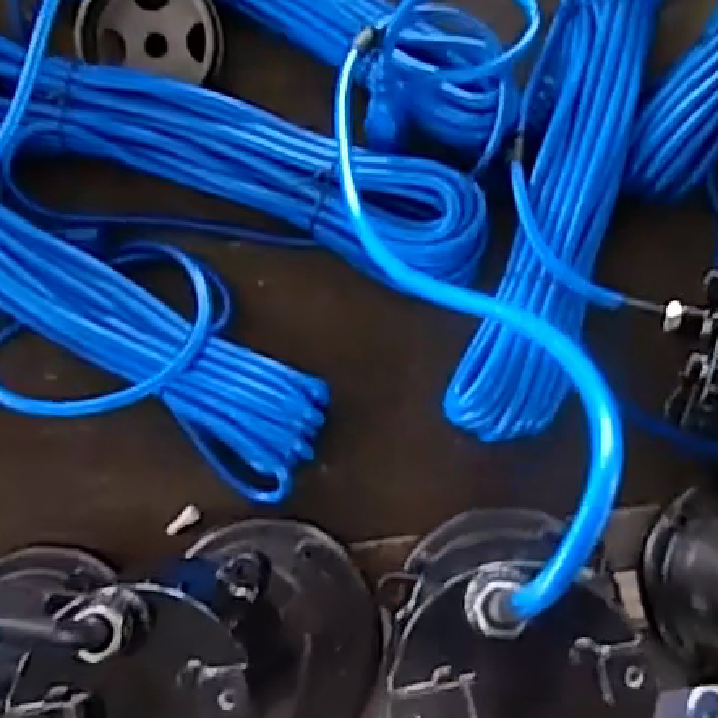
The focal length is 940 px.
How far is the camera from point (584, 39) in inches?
20.78

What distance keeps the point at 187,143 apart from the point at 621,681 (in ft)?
1.301

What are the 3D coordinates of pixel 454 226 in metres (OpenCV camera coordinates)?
(0.053, -0.074, 0.520)

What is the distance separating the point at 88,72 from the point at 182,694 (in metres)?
0.390

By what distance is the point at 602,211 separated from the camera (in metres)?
0.514

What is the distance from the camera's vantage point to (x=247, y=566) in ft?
1.234

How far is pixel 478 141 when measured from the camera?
1.766ft

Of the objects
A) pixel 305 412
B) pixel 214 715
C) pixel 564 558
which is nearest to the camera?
pixel 564 558

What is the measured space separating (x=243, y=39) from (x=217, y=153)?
12.4 cm

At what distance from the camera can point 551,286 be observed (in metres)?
0.504

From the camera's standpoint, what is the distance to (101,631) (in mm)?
304

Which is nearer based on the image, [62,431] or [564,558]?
[564,558]

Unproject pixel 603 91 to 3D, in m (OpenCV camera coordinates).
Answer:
(0.137, -0.149, 0.518)

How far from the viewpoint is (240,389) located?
1.745 feet

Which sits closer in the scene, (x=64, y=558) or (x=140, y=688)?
(x=140, y=688)

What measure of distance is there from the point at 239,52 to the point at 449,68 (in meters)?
0.174

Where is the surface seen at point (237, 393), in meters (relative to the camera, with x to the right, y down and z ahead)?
(-0.069, 0.019, 0.533)

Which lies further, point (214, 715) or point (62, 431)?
point (62, 431)

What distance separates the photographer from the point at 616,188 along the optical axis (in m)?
0.520

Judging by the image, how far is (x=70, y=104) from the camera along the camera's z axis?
0.561m

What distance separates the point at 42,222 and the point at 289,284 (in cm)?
15.4

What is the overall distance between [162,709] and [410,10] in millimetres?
376

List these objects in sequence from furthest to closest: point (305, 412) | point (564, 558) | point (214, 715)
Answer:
point (305, 412)
point (214, 715)
point (564, 558)
